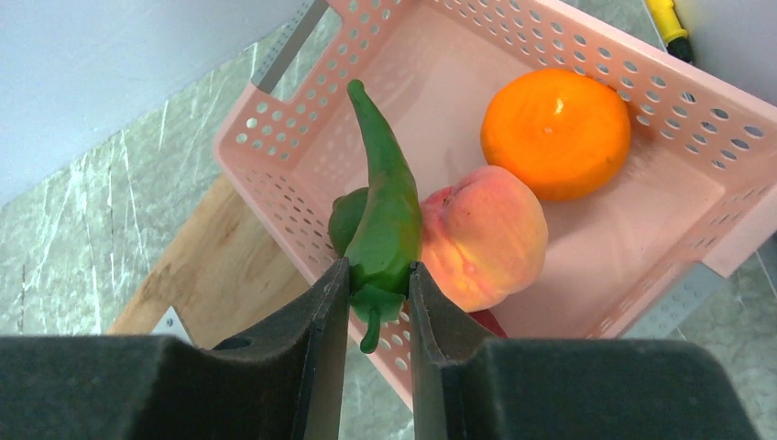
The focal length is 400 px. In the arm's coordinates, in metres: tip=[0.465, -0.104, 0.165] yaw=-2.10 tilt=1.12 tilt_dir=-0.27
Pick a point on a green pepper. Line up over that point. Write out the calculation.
Green pepper: pixel (384, 247)
Where the gripper would land: (380, 268)
Gap right in the picture ~ 0.003 m
Gap up in the picture ~ 0.007 m
Picture right, in the arm's axes = (cos(yaw), sin(yaw)) = (cos(-2.10), sin(-2.10)) = (-0.505, -0.863)
Picture up, in the arm's axes = (-sin(yaw), cos(yaw)) = (0.863, -0.505)
Move = gap right * picture right + gap up * picture up = 0.003 * (-0.505, -0.863) + 0.007 * (0.863, -0.505) = (0.005, -0.006) m
Target = tip + move = (0.465, -0.104) + (0.005, -0.006) = (0.470, -0.110) m
Distance to move = sqrt(0.005**2 + (-0.006)**2) = 0.008 m
Lined up before the move (within 0.02 m)? 0.008 < 0.02, so yes
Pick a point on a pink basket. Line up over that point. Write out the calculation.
Pink basket: pixel (683, 211)
Where the gripper would land: (380, 268)
Gap right in the picture ~ 0.121 m
Gap up in the picture ~ 0.039 m
Picture right, in the arm's axes = (cos(yaw), sin(yaw)) = (cos(-2.10), sin(-2.10)) = (-0.505, -0.863)
Picture up, in the arm's axes = (-sin(yaw), cos(yaw)) = (0.863, -0.505)
Move = gap right * picture right + gap up * picture up = 0.121 * (-0.505, -0.863) + 0.039 * (0.863, -0.505) = (-0.027, -0.124) m
Target = tip + move = (0.465, -0.104) + (-0.027, -0.124) = (0.438, -0.228) m
Distance to move = sqrt((-0.027)**2 + (-0.124)**2) = 0.127 m
Lined up before the move (within 0.02 m)? 0.127 >= 0.02, so no
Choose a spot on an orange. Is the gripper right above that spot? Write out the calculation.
Orange: pixel (557, 127)
Where the gripper would land: (380, 268)
Gap right in the picture ~ 0.059 m
Gap up in the picture ~ 0.082 m
Picture right, in the arm's axes = (cos(yaw), sin(yaw)) = (cos(-2.10), sin(-2.10)) = (-0.505, -0.863)
Picture up, in the arm's axes = (-sin(yaw), cos(yaw)) = (0.863, -0.505)
Move = gap right * picture right + gap up * picture up = 0.059 * (-0.505, -0.863) + 0.082 * (0.863, -0.505) = (0.041, -0.092) m
Target = tip + move = (0.465, -0.104) + (0.041, -0.092) = (0.506, -0.196) m
Distance to move = sqrt(0.041**2 + (-0.092)**2) = 0.101 m
Lined up (within 0.02 m)? 0.101 >= 0.02, so no
